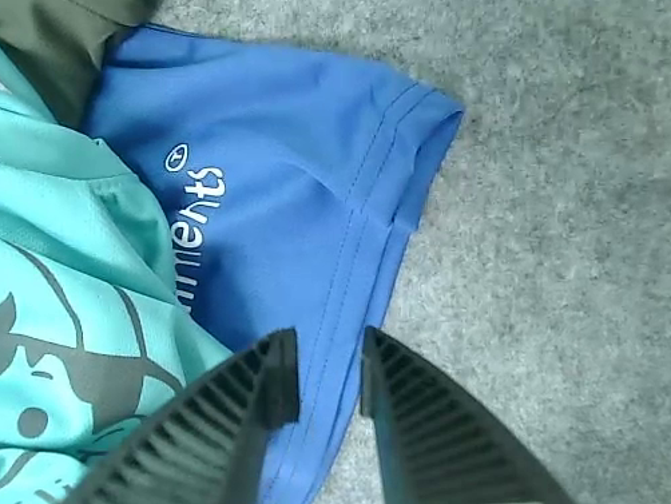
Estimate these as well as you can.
camera-to-pixel column 294, row 60 distance (centimetres): 22.8
camera-to-pixel column 487, row 483 distance (centimetres): 8.6
camera-to-blue shirt at column 294, row 177 distance (centimetres): 22.5
camera-to-teal shirt at column 14, row 269 distance (centimetres): 19.1
camera-to-pixel column 284, row 203 distance (centimetres): 23.4
camera-to-pixel column 84, row 42 distance (centimetres): 22.5
Euclidean pixel column 294, row 60–the teal shirt at column 14, row 269 (centimetres): 12.2
